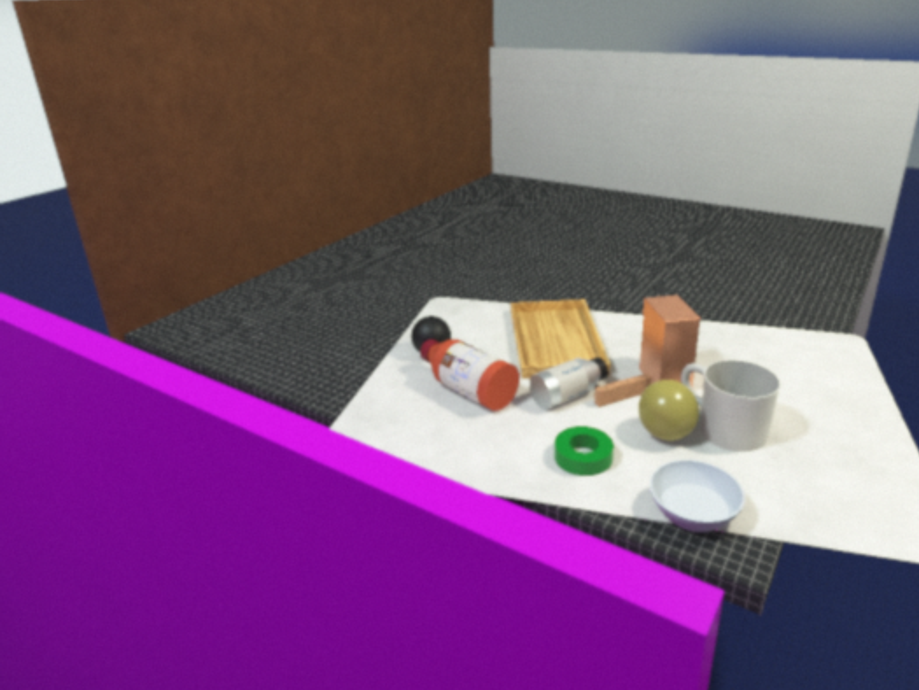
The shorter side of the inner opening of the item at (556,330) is 10.8 cm.
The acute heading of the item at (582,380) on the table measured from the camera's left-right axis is 31°.
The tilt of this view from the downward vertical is 61°.
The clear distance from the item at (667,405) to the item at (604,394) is 4.5 cm.
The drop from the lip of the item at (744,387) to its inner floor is 6.8 cm.
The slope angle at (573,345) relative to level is 0°.
